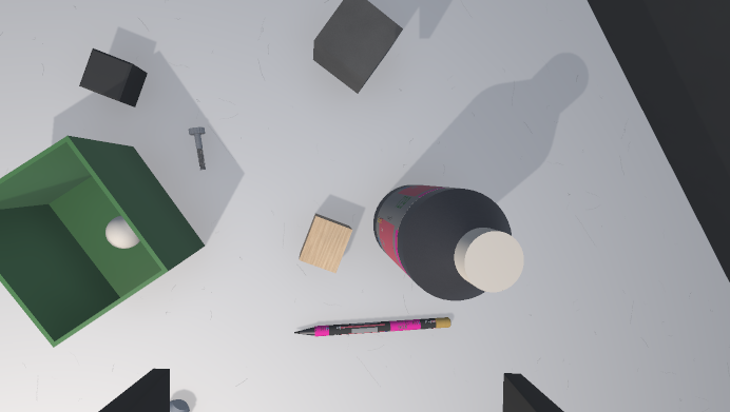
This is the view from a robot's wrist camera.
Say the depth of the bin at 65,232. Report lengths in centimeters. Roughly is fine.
29
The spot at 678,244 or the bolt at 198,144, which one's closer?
bolt at 198,144
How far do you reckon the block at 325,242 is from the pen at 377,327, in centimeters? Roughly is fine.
9
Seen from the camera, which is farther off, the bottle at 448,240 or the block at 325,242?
block
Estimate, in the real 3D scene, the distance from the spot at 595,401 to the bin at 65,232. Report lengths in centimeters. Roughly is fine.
48
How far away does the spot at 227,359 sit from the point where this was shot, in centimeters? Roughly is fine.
32
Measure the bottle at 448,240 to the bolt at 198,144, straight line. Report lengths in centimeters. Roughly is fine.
21
